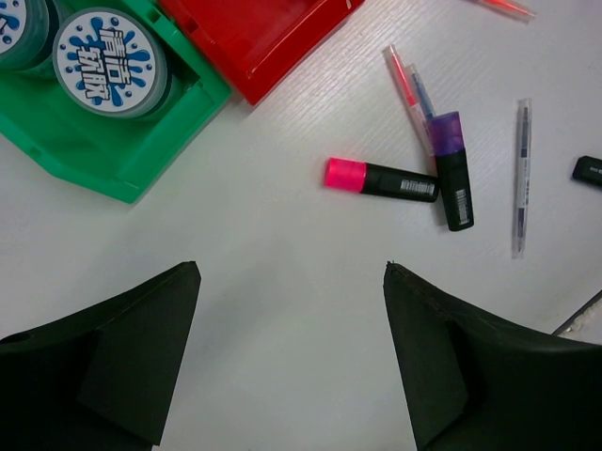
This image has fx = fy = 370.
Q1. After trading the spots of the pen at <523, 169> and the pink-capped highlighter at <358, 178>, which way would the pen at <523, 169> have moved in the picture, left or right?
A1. left

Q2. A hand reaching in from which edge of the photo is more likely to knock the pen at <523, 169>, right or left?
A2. right

